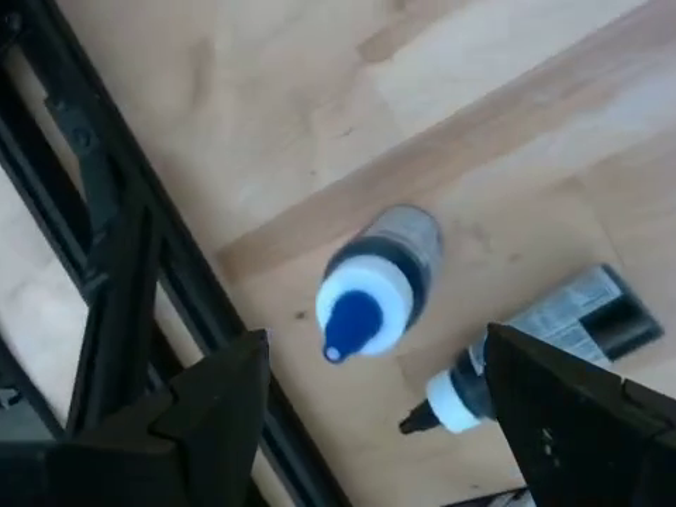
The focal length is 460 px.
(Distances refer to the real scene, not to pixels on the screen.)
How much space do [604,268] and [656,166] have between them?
5.1cm

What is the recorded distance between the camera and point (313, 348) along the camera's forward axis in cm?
26.4

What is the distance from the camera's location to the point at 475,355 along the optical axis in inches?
8.31

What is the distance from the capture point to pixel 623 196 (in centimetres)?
20.2

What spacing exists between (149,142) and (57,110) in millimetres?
50

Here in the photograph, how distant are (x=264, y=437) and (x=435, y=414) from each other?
109 mm

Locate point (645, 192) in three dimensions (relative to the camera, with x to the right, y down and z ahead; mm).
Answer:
(134, -27, 199)

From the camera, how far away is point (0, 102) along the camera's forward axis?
0.262 m

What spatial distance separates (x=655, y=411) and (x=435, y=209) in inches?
6.59

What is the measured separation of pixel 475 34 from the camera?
0.660ft

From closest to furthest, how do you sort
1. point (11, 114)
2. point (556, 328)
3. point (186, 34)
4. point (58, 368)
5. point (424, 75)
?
1. point (556, 328)
2. point (424, 75)
3. point (186, 34)
4. point (11, 114)
5. point (58, 368)

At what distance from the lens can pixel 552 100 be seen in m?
0.200

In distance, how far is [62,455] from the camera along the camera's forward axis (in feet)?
0.122

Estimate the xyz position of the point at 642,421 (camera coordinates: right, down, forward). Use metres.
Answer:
(0.041, 0.023, 0.061)

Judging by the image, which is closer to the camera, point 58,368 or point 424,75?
point 424,75

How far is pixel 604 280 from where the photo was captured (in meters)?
0.183

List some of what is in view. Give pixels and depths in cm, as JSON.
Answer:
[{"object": "dark-capped bottle", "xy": [566, 314], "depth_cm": 18.6}, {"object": "black frame rail", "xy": [117, 268], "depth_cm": 22.8}, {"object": "blue-capped bottle", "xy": [372, 286], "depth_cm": 14.1}]

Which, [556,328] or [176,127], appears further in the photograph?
[176,127]
